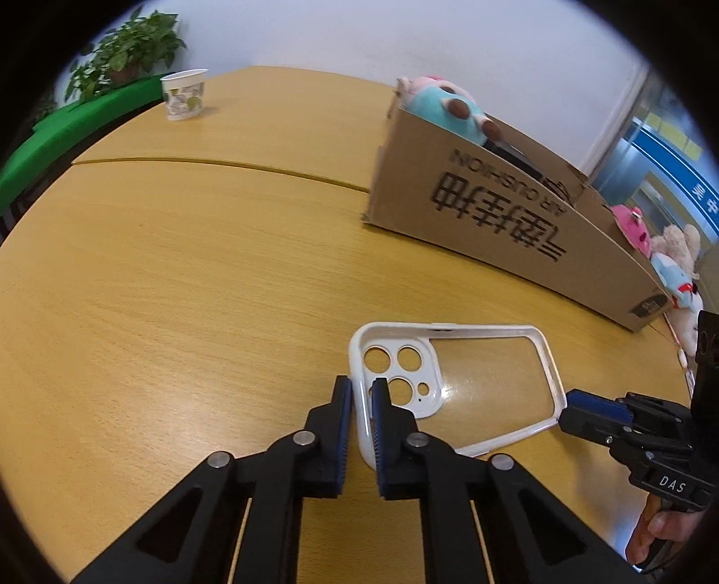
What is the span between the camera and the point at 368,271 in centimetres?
17.4

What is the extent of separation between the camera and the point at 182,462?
0.088 metres

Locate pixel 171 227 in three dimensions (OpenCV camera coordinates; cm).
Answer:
(-13.4, -5.9, 15.5)

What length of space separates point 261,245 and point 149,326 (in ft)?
0.281

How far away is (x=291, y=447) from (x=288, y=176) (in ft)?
0.713

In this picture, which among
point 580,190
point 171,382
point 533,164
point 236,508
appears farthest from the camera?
point 580,190

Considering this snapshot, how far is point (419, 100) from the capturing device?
0.251 m

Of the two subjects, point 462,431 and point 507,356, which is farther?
point 507,356

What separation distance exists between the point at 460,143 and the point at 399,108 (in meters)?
0.041

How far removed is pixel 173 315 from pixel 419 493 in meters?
0.140

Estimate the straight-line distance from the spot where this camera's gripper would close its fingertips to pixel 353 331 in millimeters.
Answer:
29

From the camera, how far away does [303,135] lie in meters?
0.268

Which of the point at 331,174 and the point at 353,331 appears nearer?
the point at 353,331

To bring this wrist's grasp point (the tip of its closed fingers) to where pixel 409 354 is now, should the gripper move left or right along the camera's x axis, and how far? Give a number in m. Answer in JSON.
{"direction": "right", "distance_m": 0.026}

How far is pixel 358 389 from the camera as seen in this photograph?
124 mm

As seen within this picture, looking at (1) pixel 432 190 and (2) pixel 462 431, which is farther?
(1) pixel 432 190

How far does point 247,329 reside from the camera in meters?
0.132

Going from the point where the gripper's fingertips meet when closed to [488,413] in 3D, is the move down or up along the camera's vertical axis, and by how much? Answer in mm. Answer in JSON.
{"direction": "down", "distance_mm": 24}

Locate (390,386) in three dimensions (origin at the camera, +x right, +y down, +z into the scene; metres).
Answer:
(0.015, 0.038, 0.135)

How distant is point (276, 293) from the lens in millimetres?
148

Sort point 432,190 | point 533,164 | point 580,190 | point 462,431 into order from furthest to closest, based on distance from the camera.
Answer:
point 580,190, point 533,164, point 432,190, point 462,431

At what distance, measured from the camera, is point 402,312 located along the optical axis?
0.533 feet

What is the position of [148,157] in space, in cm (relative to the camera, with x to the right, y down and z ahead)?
(-22.9, -16.5, 19.5)

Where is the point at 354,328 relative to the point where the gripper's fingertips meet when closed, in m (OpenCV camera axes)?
(-0.003, -0.025, 0.018)

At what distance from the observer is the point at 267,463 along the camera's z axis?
0.065 m

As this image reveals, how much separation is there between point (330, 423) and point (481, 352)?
0.113 meters

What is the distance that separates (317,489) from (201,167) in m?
0.265
